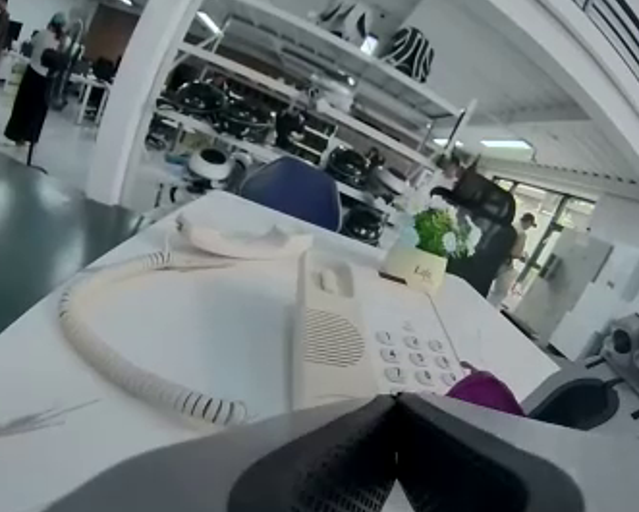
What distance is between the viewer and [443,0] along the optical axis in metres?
1.743

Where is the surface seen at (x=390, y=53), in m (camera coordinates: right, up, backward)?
(0.402, 1.324, -1.625)

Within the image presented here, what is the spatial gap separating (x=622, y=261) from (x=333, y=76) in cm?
380.4

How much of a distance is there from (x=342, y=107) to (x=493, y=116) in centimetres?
281.8

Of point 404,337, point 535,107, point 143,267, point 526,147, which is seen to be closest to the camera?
point 404,337

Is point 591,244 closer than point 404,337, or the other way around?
point 404,337

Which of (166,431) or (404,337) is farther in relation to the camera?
(404,337)

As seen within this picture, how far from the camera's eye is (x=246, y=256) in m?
0.396

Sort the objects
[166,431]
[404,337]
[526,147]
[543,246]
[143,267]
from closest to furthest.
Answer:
[166,431]
[404,337]
[143,267]
[526,147]
[543,246]

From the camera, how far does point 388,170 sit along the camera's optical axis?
79.95 inches

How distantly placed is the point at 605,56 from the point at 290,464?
2.928 meters

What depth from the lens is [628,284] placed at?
220.1 cm

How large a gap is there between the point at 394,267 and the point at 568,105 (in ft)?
10.687

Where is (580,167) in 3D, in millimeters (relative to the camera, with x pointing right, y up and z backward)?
(3803, 1359, -3131)

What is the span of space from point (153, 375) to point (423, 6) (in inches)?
118.27

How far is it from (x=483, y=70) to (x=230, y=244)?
3.409 m

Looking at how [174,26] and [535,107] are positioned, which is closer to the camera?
[174,26]

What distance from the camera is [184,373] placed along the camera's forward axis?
20.3cm

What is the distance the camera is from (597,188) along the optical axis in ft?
9.649

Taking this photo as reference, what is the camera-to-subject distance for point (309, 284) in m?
0.271

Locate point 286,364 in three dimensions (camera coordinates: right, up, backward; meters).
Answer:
(-0.030, -0.093, -0.251)

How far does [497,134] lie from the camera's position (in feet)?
11.736

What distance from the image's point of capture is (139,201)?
2368 mm
